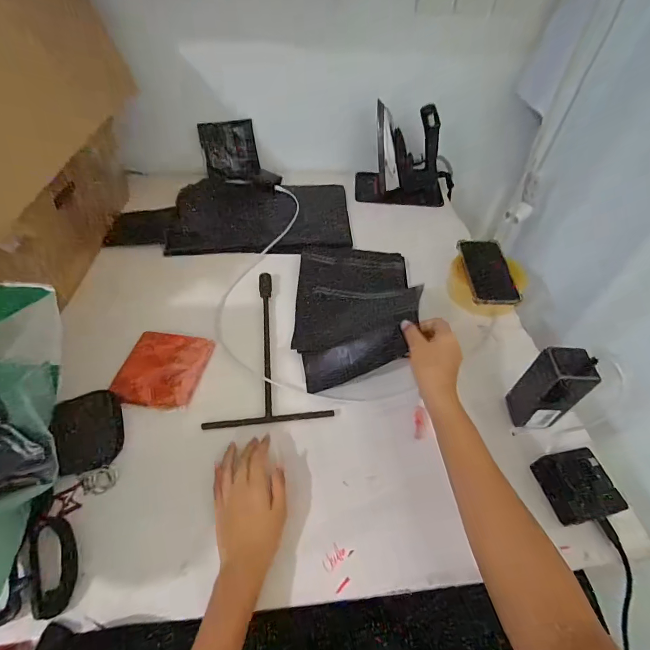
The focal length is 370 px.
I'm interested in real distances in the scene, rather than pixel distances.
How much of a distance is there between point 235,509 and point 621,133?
95.9cm

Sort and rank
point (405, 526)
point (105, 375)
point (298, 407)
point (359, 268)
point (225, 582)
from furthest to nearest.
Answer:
1. point (359, 268)
2. point (105, 375)
3. point (298, 407)
4. point (405, 526)
5. point (225, 582)

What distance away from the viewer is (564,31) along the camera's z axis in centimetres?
71.3

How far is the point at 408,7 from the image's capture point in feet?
2.574

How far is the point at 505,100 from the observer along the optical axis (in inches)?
35.15

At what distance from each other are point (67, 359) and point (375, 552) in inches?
20.45

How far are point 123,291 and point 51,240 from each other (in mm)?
129

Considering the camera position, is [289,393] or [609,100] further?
[609,100]

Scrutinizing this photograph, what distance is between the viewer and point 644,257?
76.4 cm

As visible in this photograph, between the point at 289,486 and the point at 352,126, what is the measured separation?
2.990 feet

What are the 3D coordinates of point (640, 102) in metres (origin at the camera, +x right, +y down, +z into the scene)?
(0.587, -0.415, 0.688)

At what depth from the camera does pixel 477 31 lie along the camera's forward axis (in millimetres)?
802

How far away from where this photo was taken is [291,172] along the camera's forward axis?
103.8cm

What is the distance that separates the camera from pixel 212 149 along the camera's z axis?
903 millimetres

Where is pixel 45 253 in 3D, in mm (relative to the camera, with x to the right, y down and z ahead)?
(-442, -113, 584)

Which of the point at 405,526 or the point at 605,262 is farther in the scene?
the point at 605,262

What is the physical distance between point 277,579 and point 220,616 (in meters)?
0.071

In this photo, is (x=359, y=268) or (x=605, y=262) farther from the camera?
(x=605, y=262)

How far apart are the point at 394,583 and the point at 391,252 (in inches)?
22.21

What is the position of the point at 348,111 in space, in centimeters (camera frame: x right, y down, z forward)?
(6.1, -56.1, 97.2)

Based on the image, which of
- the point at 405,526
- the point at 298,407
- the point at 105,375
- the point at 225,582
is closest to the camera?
the point at 225,582

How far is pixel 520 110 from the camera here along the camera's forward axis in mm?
884

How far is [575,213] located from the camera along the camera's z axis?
2.925ft
